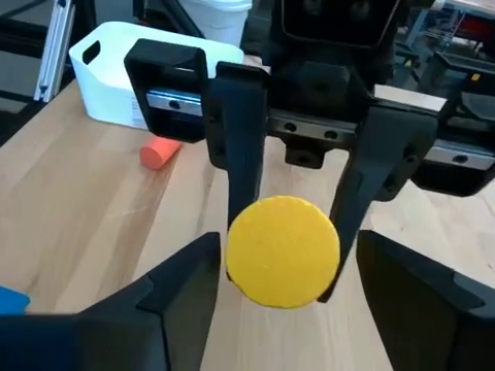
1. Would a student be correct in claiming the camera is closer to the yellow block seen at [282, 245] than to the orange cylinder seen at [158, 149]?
yes
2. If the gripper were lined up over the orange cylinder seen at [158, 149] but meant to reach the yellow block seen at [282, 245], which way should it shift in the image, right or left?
right
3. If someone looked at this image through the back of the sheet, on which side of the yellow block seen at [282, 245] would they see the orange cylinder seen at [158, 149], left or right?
right
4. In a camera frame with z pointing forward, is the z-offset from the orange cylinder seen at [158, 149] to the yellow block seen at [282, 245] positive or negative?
negative
